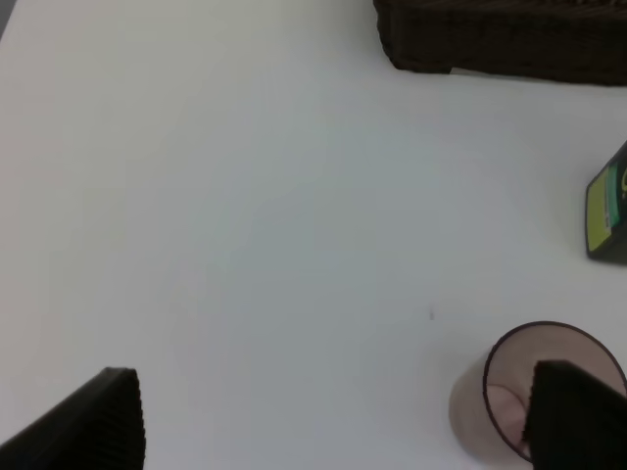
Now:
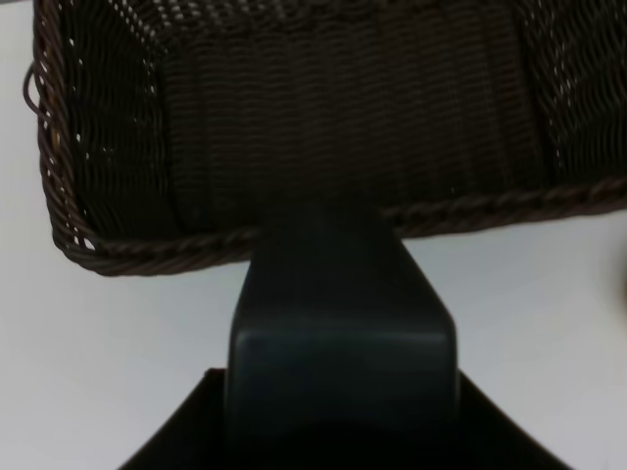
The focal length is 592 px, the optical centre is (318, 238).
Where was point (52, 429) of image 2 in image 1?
[273, 170]
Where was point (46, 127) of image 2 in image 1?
out of view
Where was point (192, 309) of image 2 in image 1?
[397, 111]
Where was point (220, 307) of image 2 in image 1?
[420, 114]
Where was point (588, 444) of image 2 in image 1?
out of view
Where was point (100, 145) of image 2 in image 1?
out of view
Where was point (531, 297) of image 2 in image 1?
out of view
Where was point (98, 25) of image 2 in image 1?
out of view
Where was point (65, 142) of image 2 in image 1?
out of view
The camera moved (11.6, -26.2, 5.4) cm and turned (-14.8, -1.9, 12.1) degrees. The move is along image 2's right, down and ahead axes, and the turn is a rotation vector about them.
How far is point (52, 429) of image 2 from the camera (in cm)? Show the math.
Same point in image 1: (273, 170)
Lens distortion: small
With the camera's turn undone = (273, 170) rotated by (14.8, 1.9, -12.1) degrees = (260, 18)
Parallax in y = 18 − 429 = -411 px
Pixels from centre = 18 − 238 = -220 px
Depth = (focal length × move down − pixels from centre × move ahead) / parallax = (592 × (-26.2) − (-220) × 5.4) / (-411) = (-15510.4 − (-1188)) / (-411) = -14322.4 / (-411) = 34.8 cm
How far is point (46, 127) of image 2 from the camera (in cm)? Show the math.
Same point in image 1: out of view, so can't triangulate
Depth by eye ≈ 28.0 cm
